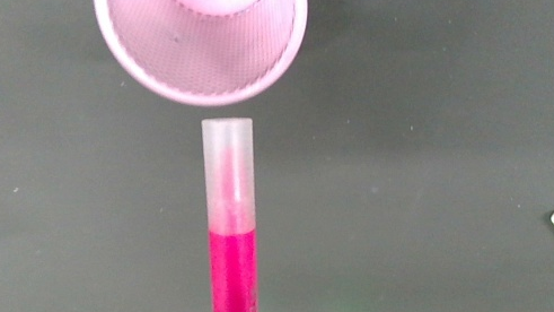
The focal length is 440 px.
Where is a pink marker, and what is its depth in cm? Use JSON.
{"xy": [228, 136], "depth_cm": 13.3}
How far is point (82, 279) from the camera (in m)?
0.49
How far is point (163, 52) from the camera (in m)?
0.22
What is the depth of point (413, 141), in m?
0.36
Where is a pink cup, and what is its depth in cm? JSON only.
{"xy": [200, 3], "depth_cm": 27.1}
